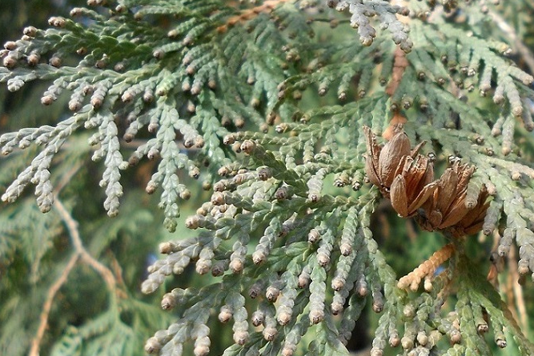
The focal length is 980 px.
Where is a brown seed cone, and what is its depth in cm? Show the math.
Location: (387, 158)
Edge pixels: (375, 184), (402, 126)
Apparent size = √((402 − 375)² + (184 − 126)²) = 64 px
Actual size ≈ 1.1 cm
Depth = focal length × actual size ÷ apparent size = 980 × 1.1 ÷ 64 = 16.8 cm
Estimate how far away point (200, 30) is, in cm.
19.6
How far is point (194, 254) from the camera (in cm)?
16.0
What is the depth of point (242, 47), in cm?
19.9
